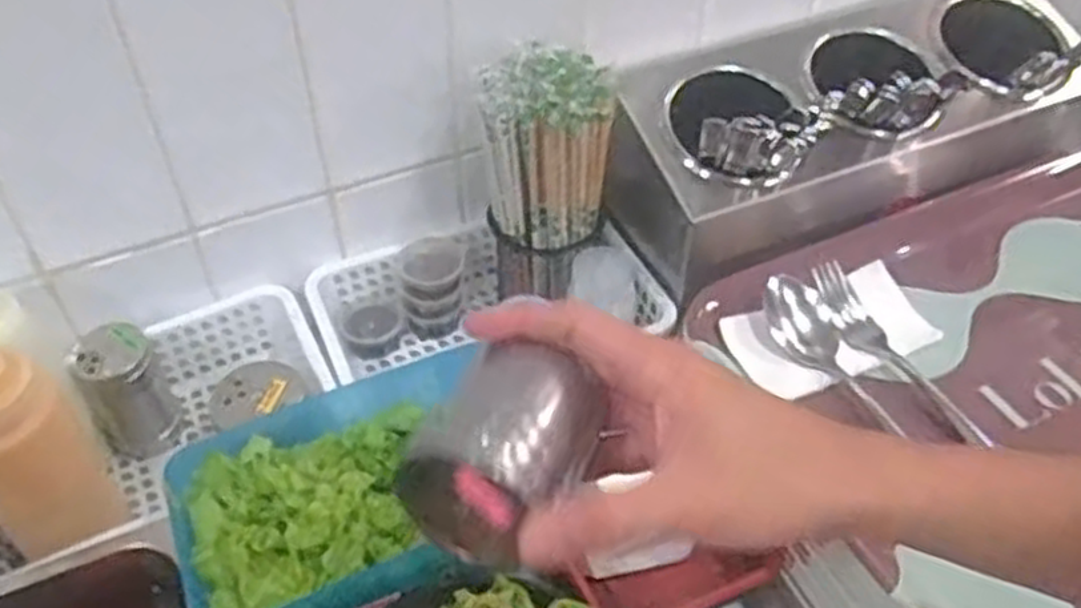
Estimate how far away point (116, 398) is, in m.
0.639
